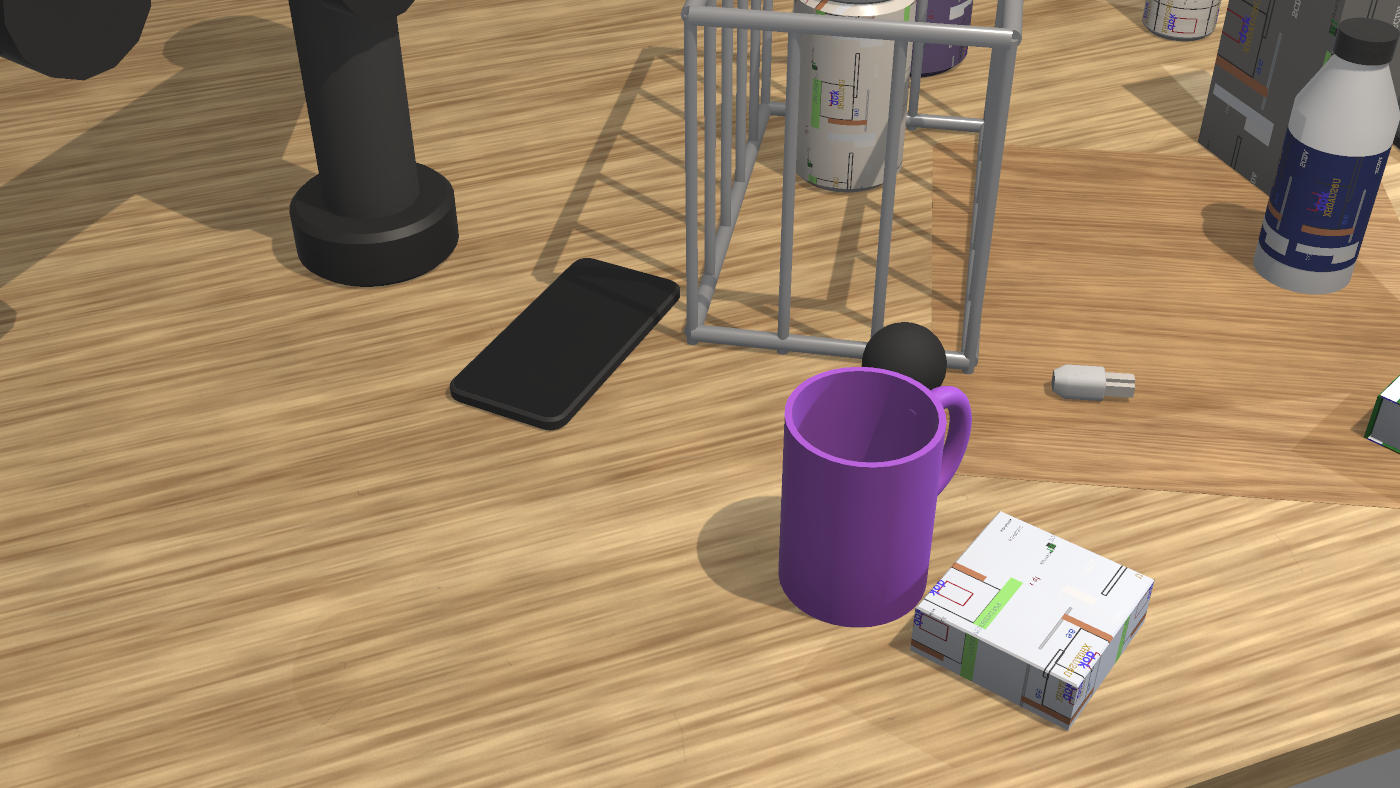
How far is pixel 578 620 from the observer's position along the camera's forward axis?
0.664 m

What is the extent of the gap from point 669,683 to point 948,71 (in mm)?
601

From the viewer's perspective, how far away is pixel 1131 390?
778 mm

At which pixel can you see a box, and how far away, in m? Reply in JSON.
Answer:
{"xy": [1031, 618], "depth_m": 0.627}

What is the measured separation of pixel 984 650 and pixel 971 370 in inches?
8.56

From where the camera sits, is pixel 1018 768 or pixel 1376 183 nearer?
pixel 1018 768

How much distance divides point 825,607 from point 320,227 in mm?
379

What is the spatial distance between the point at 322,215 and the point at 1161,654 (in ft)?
1.670

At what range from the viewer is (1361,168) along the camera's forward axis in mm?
813

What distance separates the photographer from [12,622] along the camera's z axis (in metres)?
0.664

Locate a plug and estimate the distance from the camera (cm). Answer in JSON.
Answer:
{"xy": [1091, 383], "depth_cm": 77.6}

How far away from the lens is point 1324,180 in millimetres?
820

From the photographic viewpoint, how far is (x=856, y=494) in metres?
0.614

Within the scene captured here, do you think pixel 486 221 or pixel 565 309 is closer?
pixel 565 309

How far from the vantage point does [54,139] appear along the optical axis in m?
1.010

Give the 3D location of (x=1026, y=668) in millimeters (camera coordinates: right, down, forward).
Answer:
(130, 110, 611)

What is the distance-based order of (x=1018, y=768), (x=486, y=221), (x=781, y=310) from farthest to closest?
1. (x=486, y=221)
2. (x=781, y=310)
3. (x=1018, y=768)

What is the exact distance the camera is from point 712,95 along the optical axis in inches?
31.18

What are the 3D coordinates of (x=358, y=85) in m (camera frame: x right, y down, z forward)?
(-0.181, -0.164, 0.812)
